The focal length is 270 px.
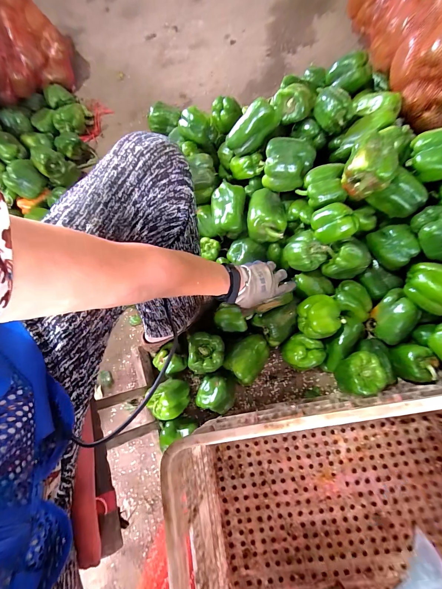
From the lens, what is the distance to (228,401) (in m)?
0.591

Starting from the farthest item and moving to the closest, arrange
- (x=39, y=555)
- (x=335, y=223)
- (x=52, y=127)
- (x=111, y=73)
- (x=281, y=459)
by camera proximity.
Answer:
(x=111, y=73), (x=52, y=127), (x=281, y=459), (x=335, y=223), (x=39, y=555)

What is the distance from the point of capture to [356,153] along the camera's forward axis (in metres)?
0.495

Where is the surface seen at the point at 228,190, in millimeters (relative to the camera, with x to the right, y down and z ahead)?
(17, -240, 623)

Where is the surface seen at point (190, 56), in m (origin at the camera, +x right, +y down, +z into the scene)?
(-0.113, -0.894, 1.008)

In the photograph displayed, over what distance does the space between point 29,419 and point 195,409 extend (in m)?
0.479

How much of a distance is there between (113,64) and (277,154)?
2.817ft

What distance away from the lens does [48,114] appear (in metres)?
0.898

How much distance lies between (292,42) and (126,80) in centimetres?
64.3

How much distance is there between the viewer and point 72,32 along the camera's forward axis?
1.074 metres

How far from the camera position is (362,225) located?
1.917 feet

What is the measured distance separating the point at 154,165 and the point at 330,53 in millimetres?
1095

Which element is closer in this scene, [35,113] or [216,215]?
[216,215]

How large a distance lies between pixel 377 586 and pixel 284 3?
176.3cm

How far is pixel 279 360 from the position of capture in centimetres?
66.0

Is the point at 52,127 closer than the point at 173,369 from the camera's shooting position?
No

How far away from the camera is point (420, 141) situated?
493 mm

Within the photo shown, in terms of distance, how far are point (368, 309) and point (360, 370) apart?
17.0 cm

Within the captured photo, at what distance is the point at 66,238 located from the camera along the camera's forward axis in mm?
209

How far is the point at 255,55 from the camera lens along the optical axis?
3.296ft

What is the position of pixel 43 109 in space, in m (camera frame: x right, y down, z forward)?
(-0.603, -0.630, 0.917)

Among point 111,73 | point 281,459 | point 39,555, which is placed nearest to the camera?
point 39,555

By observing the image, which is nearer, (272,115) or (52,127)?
(272,115)
